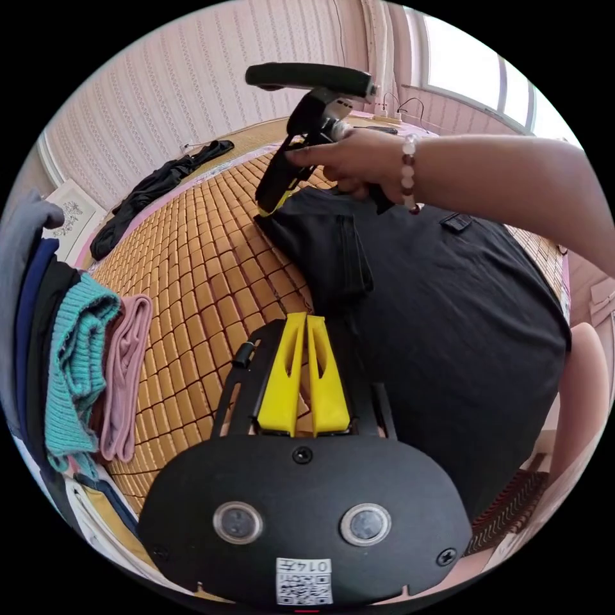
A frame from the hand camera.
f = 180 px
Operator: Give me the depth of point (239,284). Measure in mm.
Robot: ~228 mm
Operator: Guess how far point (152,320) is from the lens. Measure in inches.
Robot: ~8.6 in
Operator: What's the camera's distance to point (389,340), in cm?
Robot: ~17.8 cm
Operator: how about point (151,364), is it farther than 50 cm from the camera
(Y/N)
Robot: N
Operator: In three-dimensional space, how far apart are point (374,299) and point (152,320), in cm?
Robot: ~32.3 cm
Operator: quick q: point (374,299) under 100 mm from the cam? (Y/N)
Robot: N
